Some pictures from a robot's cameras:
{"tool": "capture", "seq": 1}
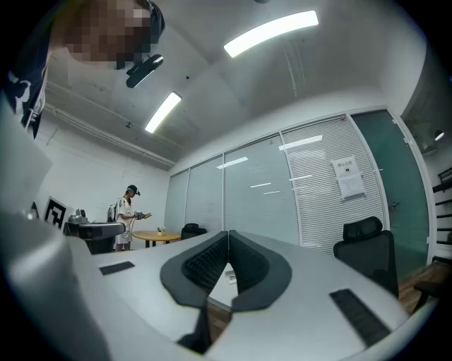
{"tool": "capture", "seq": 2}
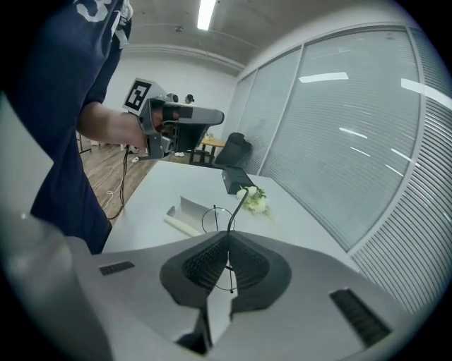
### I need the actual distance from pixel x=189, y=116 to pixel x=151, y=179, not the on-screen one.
0.47 m

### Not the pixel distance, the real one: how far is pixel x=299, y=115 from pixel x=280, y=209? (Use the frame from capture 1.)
1.43 m

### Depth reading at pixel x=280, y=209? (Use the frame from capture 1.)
1.21 m

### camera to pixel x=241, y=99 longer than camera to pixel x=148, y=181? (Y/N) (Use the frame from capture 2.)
Y

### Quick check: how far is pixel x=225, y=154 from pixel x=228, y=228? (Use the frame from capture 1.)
1.34 m

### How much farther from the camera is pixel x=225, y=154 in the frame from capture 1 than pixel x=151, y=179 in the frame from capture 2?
1.54 m

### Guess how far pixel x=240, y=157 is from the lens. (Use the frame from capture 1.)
1.80 m

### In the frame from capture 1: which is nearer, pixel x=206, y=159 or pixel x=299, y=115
pixel x=299, y=115

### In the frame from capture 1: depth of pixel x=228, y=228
1.56 m

